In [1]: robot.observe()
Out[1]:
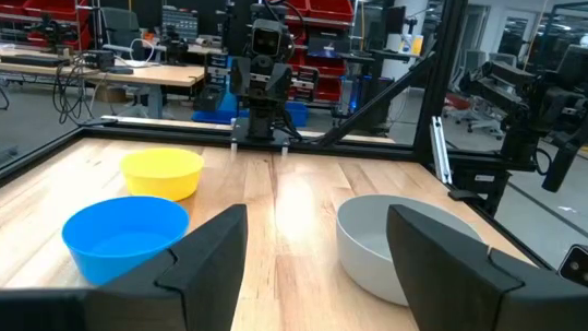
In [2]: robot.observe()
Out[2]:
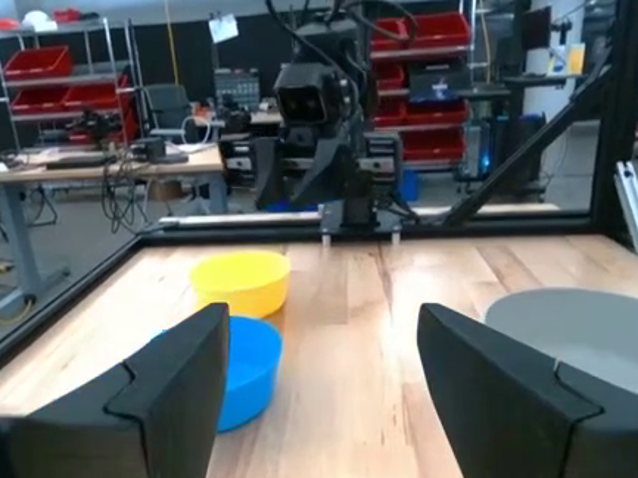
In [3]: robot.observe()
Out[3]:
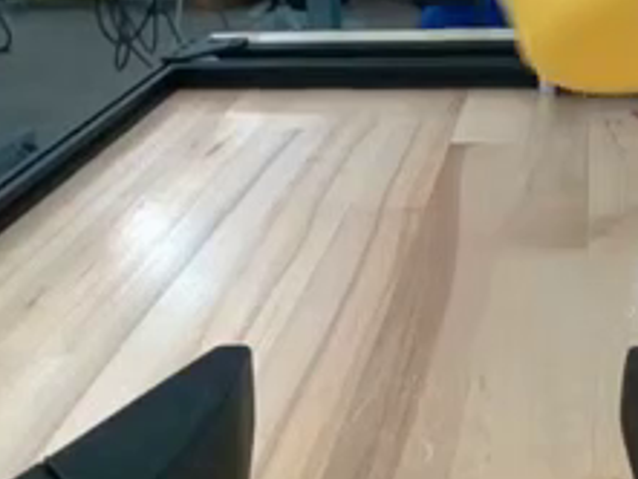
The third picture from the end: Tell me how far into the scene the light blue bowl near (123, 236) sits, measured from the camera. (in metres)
About 0.40 m.
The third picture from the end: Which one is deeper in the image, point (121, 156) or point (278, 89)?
Point (121, 156).
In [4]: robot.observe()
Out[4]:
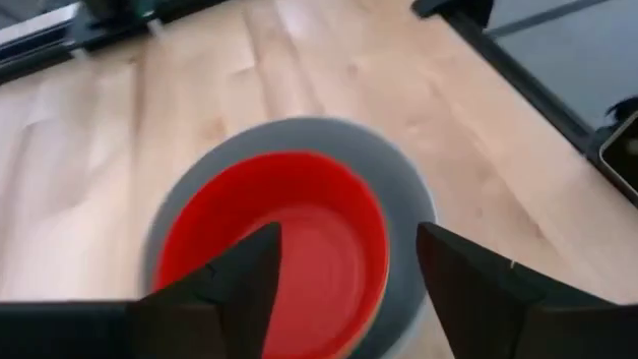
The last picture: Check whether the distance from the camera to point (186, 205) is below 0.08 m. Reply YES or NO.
NO
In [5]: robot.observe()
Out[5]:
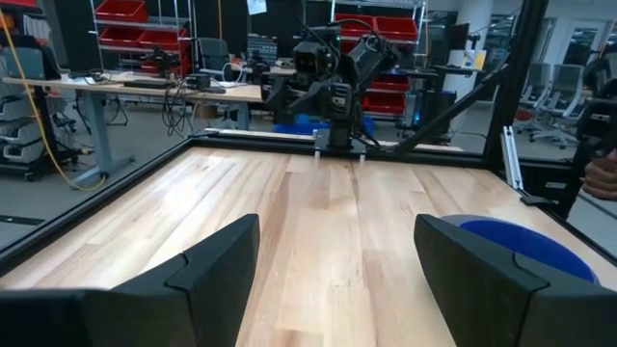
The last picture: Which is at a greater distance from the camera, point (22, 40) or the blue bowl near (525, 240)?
It's point (22, 40).
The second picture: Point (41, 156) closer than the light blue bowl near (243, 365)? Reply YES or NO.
NO
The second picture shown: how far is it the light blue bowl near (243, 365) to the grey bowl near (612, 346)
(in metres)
Estimated: 0.32 m.
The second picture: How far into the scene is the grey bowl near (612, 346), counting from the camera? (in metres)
About 0.42 m from the camera.
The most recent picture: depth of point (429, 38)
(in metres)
Somewhere near 4.16 m.
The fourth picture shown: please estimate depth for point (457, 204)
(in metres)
Maybe 0.22 m.
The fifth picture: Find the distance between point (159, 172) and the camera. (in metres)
It's about 0.63 m away.
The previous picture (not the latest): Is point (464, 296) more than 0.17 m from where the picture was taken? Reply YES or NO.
NO
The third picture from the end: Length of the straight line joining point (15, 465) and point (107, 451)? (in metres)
Looks like 0.32 m.
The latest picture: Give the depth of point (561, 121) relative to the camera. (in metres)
It's about 4.69 m away.
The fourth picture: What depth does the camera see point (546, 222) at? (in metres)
Roughly 0.21 m.
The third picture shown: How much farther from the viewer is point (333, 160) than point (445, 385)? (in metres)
I'd say 0.24 m.
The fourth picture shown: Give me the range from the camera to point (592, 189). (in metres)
About 0.21 m from the camera.
